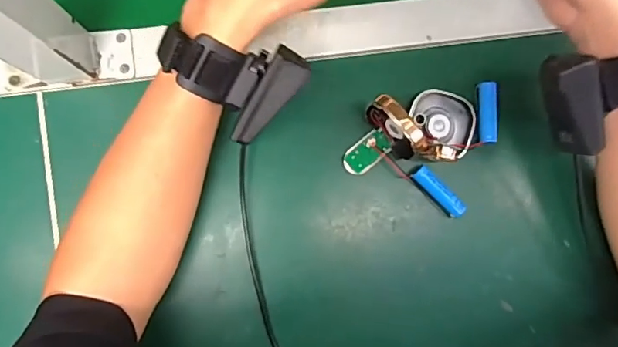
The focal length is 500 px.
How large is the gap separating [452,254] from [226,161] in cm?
20.2

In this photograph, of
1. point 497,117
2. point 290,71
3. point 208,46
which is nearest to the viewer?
point 208,46

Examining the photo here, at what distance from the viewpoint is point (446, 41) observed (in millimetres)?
419

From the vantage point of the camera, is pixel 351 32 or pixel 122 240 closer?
pixel 122 240

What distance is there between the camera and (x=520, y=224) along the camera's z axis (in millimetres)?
424

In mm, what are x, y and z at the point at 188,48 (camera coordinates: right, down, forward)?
(-69, -72, 289)

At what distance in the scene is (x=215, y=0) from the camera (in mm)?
299

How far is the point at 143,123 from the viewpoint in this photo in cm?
31.5

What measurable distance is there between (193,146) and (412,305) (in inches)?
8.62

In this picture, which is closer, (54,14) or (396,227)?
(54,14)

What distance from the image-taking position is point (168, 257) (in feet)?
1.119

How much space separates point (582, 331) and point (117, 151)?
1.279ft

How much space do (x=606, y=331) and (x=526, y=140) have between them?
171 mm

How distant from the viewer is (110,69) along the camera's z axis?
1.313 ft

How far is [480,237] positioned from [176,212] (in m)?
0.250

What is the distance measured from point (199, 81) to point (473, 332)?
29.7 cm

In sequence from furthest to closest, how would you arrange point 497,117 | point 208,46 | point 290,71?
1. point 497,117
2. point 290,71
3. point 208,46

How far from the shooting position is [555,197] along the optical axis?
0.422 metres

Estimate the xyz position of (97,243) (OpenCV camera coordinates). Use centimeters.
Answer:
(-13.1, 4.3, 31.3)

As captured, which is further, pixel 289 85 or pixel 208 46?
pixel 289 85

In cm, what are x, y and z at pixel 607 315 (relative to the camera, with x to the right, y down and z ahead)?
(24.7, 11.8, 41.7)

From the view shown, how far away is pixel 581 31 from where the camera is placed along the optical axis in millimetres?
336

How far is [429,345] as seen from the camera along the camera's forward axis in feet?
1.330
